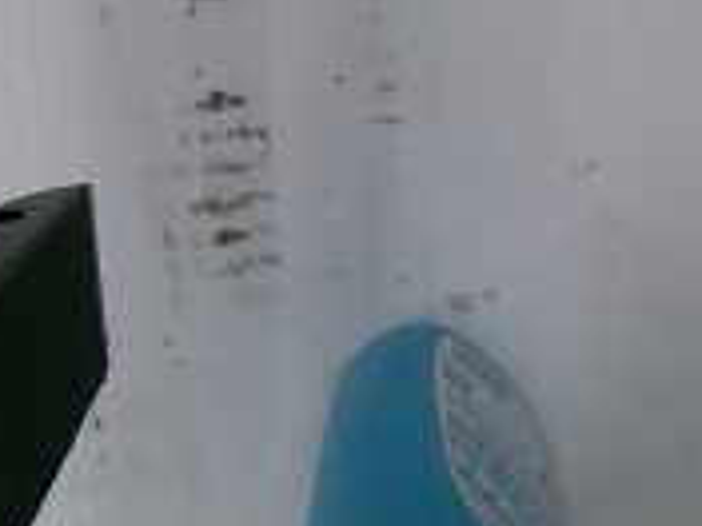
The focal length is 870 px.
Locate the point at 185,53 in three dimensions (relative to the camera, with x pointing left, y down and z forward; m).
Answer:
(0.054, -0.069, 0.281)

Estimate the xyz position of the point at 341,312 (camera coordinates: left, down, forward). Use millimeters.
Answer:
(3, 17, 298)

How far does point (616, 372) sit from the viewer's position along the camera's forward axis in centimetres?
29.4

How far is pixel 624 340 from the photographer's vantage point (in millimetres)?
291

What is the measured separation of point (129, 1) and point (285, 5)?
52 millimetres

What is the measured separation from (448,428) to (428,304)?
7.9 cm

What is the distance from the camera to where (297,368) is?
11.98 inches

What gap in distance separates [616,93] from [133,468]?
0.700 ft

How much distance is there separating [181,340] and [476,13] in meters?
0.149

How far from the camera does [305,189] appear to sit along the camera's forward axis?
0.948 ft

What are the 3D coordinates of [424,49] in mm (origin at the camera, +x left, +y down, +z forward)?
(-24, -68, 274)

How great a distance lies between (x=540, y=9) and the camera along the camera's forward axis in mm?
267

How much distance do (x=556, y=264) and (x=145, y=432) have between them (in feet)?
0.516

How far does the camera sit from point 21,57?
0.940 ft

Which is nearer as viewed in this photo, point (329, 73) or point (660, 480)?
point (329, 73)

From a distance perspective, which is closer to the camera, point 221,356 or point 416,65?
point 416,65

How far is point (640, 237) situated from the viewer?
0.282 m

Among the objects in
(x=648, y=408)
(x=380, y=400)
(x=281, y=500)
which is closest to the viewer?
(x=380, y=400)

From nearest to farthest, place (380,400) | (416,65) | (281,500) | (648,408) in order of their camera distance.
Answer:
1. (380,400)
2. (416,65)
3. (648,408)
4. (281,500)

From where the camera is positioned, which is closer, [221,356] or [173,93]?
[173,93]

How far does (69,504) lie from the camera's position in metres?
0.326

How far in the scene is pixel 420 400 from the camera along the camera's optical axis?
0.235 metres
